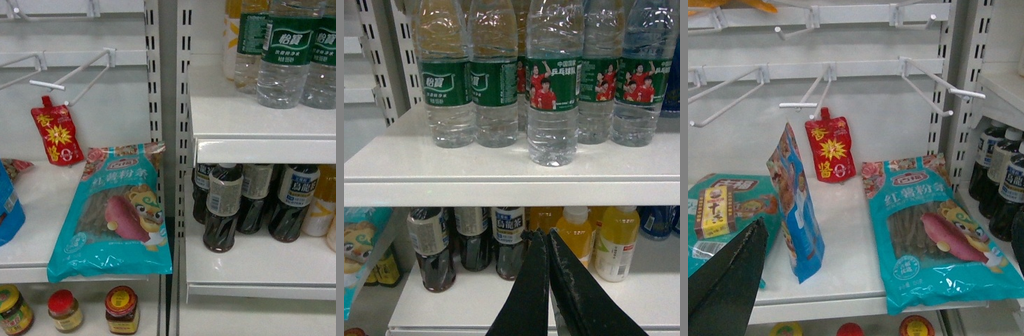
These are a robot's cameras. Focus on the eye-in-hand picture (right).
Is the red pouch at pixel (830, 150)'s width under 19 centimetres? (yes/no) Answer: yes
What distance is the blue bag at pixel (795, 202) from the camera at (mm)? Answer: I'd estimate 405 millimetres.
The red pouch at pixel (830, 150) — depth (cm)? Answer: Close to 68.9 centimetres.
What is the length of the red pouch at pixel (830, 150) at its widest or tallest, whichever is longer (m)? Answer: It's 0.174 metres long.
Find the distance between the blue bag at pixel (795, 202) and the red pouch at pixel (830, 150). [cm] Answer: About 29.7 centimetres.
